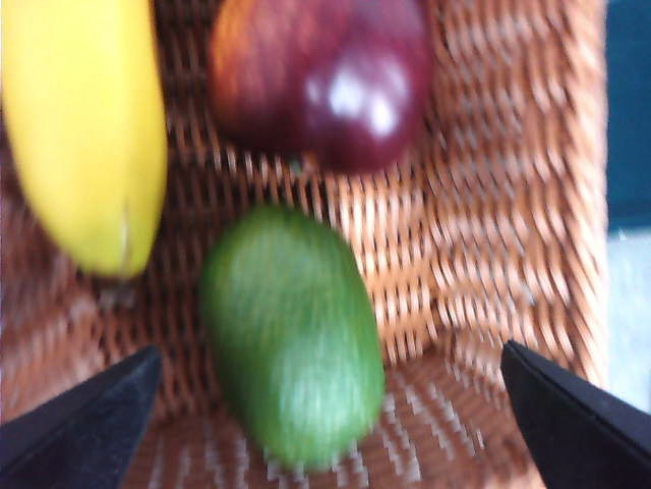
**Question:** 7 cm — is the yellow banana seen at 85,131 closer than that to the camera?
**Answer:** No.

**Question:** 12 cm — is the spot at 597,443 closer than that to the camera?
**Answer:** Yes.

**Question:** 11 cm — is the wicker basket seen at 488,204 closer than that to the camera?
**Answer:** No.

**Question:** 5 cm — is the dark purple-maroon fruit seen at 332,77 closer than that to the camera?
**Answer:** No.

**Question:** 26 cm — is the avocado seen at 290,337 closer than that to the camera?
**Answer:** Yes.

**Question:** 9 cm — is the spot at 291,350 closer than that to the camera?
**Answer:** No.

